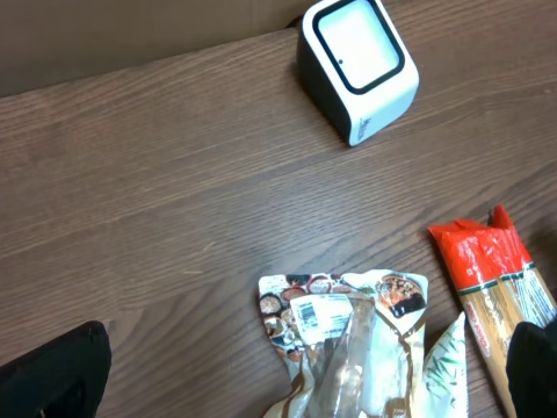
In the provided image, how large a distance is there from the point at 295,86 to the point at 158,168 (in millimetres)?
173

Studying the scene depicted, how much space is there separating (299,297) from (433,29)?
36.9 cm

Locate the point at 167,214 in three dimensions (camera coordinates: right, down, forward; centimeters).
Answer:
(-10.8, 0.5, 37.7)

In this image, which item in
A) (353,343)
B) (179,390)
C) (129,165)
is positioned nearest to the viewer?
(353,343)

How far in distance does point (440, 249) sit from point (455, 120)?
0.506ft

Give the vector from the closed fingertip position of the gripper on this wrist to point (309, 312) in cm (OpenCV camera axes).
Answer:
(2.1, 5.2, 21.8)

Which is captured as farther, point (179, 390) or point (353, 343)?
point (179, 390)

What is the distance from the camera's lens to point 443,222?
15.07 inches

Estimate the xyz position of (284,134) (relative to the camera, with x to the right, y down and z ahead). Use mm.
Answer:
(7, -80, 405)

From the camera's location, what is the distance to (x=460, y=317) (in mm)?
326

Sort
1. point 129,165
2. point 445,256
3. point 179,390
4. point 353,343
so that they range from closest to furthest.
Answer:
point 353,343, point 179,390, point 445,256, point 129,165

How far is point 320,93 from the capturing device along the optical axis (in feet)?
1.265

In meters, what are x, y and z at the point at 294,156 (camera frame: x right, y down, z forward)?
(0.017, -0.056, 0.398)

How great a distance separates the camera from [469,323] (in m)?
0.348

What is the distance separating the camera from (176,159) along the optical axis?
39.3 centimetres

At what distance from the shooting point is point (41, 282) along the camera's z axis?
0.356m

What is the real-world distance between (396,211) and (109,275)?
286 millimetres

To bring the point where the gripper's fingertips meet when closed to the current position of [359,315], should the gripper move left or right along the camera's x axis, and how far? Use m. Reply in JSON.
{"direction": "right", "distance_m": 0.063}

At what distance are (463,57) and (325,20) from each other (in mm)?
209

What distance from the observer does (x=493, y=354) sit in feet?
1.090

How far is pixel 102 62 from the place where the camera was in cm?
41.0

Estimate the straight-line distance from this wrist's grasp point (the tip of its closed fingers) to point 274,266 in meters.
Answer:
0.271

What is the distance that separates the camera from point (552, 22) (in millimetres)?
463

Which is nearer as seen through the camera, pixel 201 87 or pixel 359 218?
pixel 359 218

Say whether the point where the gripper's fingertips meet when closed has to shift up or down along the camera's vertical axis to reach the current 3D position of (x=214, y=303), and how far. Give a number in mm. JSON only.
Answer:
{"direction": "down", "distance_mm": 54}

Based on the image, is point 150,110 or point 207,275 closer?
point 207,275

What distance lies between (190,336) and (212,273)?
59 mm
